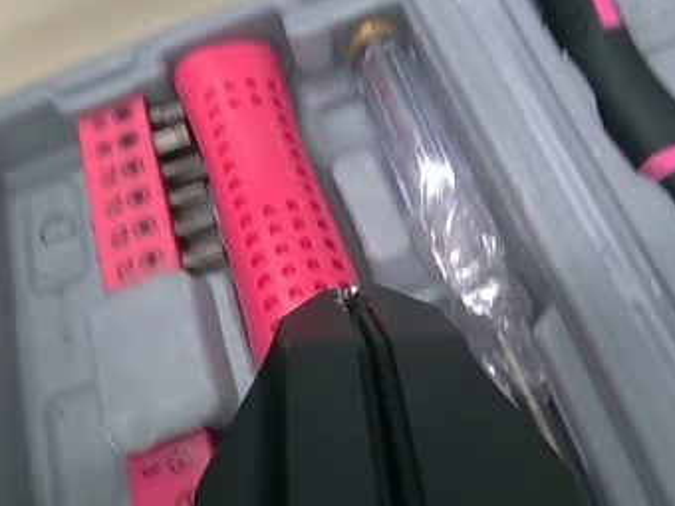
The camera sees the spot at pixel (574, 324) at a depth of 133 millimetres.
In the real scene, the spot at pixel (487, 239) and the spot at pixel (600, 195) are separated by 21 millimetres, point to point.
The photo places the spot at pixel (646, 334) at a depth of 129 millimetres.
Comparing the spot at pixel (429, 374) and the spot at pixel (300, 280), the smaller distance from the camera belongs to the spot at pixel (429, 374).
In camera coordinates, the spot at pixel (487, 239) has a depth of 146 millimetres.
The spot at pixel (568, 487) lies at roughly 65 millimetres from the camera.
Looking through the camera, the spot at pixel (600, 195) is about 142 millimetres away.
